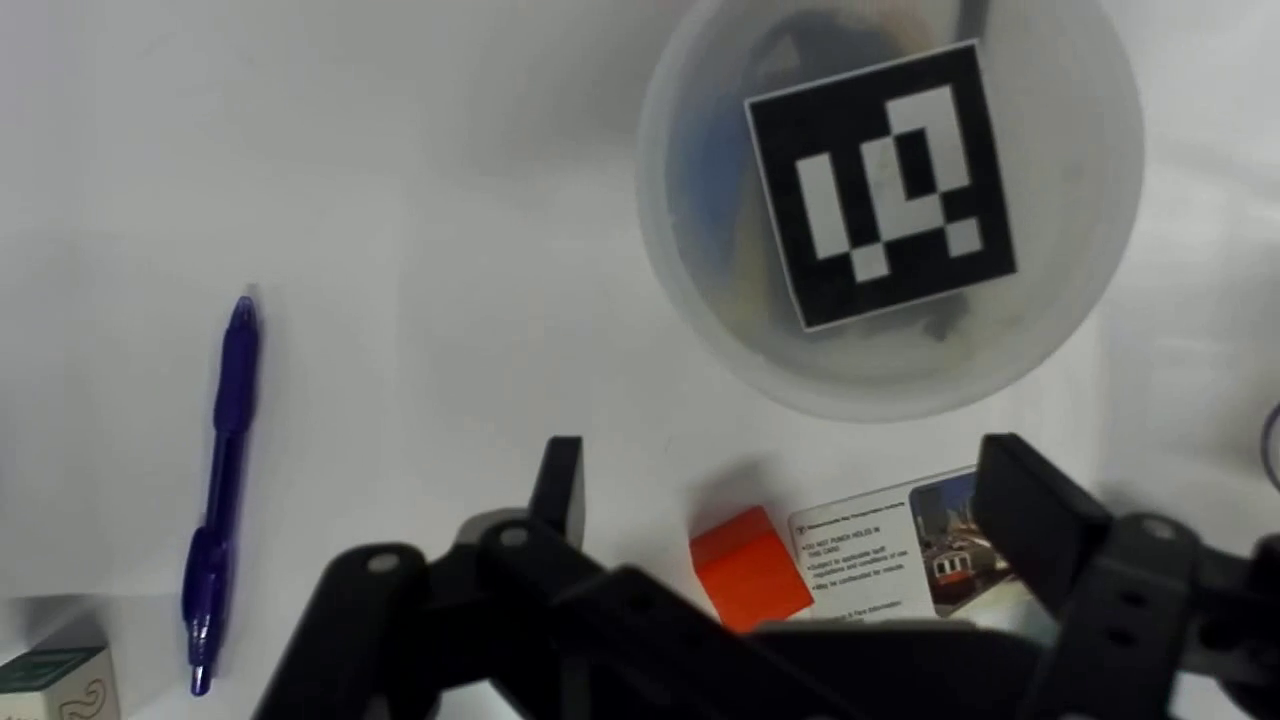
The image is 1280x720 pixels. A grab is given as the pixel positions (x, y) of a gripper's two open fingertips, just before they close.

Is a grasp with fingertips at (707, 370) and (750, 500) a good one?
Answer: No

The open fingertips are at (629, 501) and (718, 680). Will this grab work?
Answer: No

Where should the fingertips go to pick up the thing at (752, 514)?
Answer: [[671, 584], [818, 534]]

